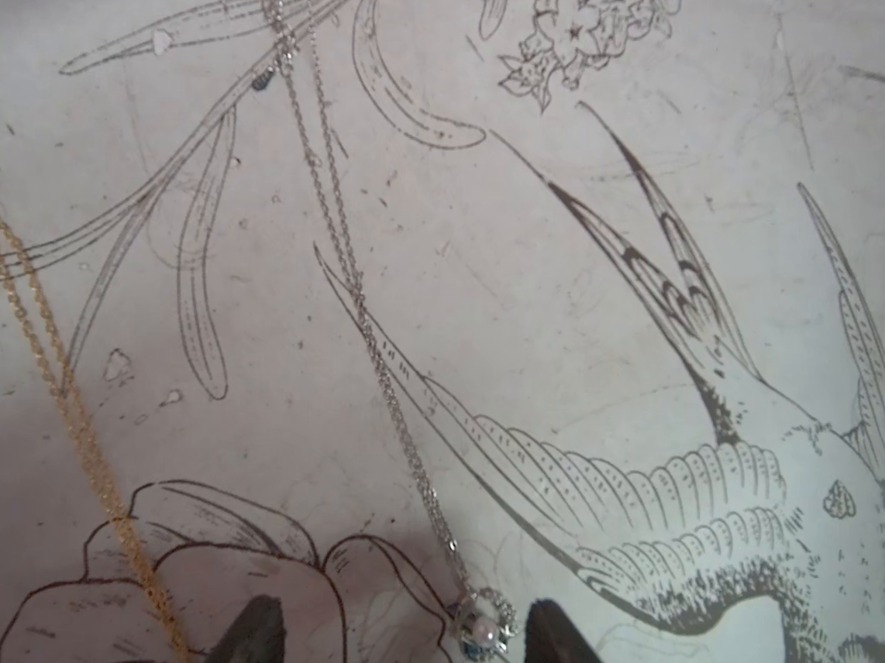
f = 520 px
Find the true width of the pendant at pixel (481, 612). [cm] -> Around 1.4 cm, I'd say.
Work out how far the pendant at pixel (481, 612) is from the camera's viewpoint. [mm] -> I'd estimate 119 mm.
